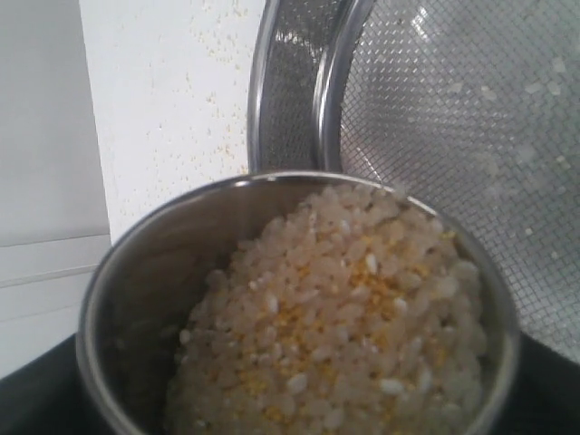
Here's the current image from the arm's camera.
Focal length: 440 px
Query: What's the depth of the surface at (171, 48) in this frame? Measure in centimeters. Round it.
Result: 33
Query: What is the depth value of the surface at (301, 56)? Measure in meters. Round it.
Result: 0.18
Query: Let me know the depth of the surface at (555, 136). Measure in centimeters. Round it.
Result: 14
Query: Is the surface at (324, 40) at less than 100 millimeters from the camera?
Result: No.
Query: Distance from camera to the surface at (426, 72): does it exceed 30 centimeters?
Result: No.
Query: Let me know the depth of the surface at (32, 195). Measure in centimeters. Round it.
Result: 77
